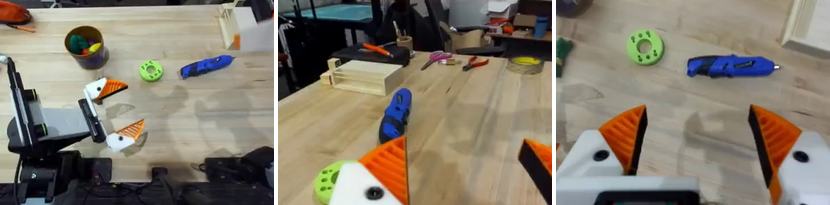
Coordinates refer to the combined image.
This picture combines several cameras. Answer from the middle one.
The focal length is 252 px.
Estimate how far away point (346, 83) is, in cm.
75.1
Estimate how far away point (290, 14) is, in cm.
230.2
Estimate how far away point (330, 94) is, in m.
0.726
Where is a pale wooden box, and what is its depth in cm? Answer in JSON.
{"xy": [364, 75], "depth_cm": 71.4}
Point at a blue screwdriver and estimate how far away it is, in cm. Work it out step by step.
Position in the image: (395, 113)
Endpoints: (384, 112), (407, 120)
Span in the image = √((407 - 384)² + (120 - 112)²) = 24 px
Real span ≈ 5.1 cm
Depth = focal length × real span / span in the image = 252 × 5.1 / 24 = 53.5 cm
